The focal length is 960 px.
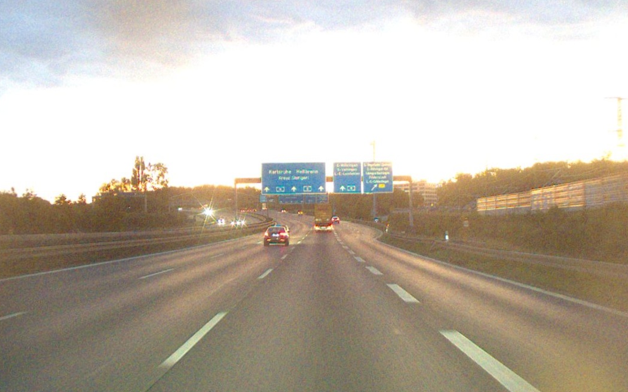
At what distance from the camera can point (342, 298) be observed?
20.3 meters

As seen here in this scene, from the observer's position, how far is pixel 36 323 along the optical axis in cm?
1508

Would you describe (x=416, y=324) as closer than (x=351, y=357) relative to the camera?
No

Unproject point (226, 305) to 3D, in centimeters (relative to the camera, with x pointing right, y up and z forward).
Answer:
(-168, -201, 1857)

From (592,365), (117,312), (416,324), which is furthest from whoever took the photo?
(117,312)

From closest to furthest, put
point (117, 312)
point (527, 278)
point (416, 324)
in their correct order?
point (416, 324)
point (117, 312)
point (527, 278)

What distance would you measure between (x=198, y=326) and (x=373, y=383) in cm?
572

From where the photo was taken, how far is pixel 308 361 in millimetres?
10976

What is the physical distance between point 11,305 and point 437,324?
8287mm

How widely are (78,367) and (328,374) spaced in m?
2.75

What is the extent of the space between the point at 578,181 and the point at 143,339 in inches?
2786

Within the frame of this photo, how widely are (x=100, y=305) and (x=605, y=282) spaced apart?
468 inches

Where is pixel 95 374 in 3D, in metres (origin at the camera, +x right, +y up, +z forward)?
(-2.23, -1.74, 9.87)

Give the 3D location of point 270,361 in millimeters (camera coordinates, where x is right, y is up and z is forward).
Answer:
(-494, -1817, 11062)

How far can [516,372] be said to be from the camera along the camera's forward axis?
10.1 metres

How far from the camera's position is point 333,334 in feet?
44.7

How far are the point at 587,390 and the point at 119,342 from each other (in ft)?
21.0

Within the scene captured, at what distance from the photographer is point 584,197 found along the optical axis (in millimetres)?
77702

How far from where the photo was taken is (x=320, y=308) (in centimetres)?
1784

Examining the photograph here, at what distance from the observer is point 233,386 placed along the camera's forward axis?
9.20m

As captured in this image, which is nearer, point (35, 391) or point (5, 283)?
point (35, 391)

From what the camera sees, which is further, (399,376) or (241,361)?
(241,361)

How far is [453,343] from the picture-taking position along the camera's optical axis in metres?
12.5
